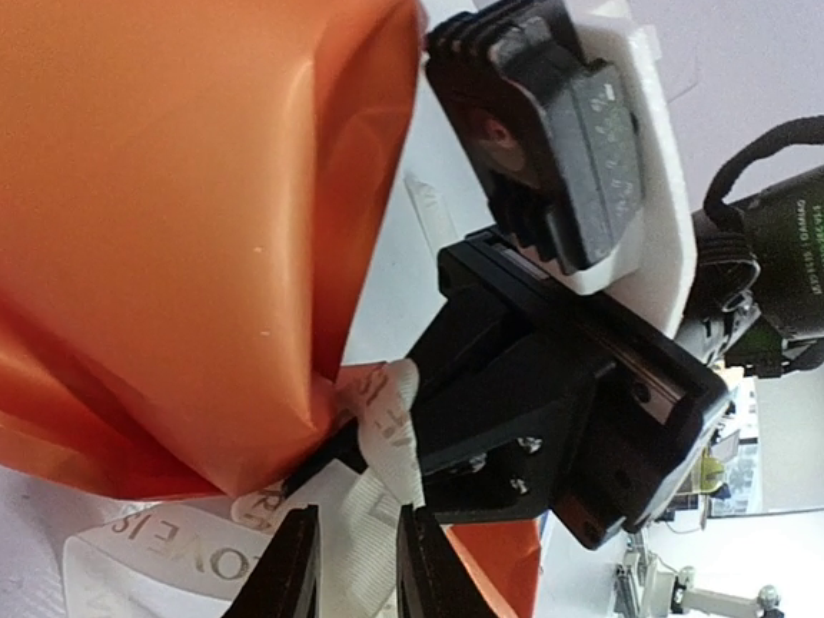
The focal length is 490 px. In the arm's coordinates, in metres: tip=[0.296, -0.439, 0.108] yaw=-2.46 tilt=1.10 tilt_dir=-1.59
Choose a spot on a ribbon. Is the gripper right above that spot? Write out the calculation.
Ribbon: pixel (371, 537)
Where the gripper would land: (249, 501)
Offset right in the picture ≈ 0.003 m
Offset up in the picture ≈ -0.004 m
Picture right, in the arm's axes = (cos(yaw), sin(yaw)) = (cos(-2.46), sin(-2.46)) = (-0.777, -0.630)
Picture up, in the arm's axes = (-sin(yaw), cos(yaw)) = (0.630, -0.777)
Move = offset right × picture right + offset up × picture up = 0.003 × (-0.777, -0.630) + (-0.004) × (0.630, -0.777) = (-0.005, 0.001) m
New position = tip + move = (0.296, -0.439) + (-0.005, 0.001) = (0.291, -0.438) m
Distance to move = √((-0.005)² + 0.001²) = 0.005 m
Lined up (within 0.02 m)? 0.005 < 0.02, so yes
